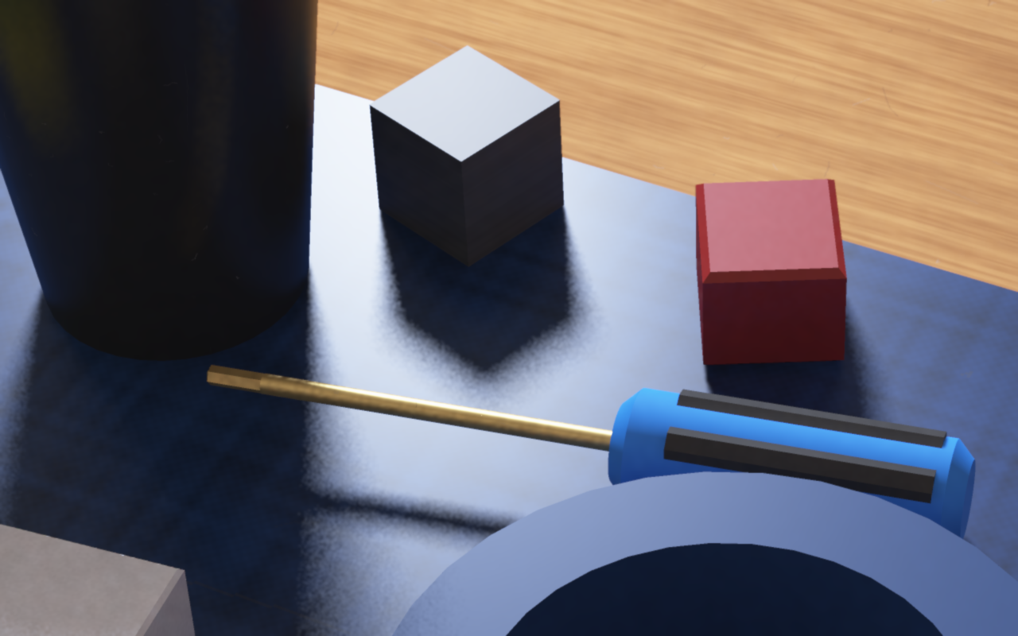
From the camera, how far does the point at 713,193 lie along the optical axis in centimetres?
56.3

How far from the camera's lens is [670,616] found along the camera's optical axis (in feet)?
1.654

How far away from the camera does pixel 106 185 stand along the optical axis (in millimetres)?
536

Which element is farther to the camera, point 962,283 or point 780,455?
point 962,283

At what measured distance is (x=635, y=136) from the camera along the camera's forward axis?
5.423 ft

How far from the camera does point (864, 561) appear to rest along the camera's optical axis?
0.489 metres

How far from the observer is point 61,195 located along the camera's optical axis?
0.542 m

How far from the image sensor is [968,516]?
0.522 m

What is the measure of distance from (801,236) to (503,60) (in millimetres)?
1164

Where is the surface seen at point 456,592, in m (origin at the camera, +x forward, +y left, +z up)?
(0.488, 0.008, -0.043)

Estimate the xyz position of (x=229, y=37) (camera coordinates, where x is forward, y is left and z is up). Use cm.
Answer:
(51.9, 4.6, 4.6)

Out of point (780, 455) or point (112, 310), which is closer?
point (780, 455)

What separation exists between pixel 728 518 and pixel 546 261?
3.96 inches

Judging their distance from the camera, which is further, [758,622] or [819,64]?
[819,64]

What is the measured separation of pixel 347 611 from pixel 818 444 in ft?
0.271

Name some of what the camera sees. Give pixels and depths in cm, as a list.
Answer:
- cube (468, 154): 57.0 cm
- screwdriver (706, 440): 51.7 cm

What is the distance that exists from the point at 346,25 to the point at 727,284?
1.210 metres

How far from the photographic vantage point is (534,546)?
0.495m
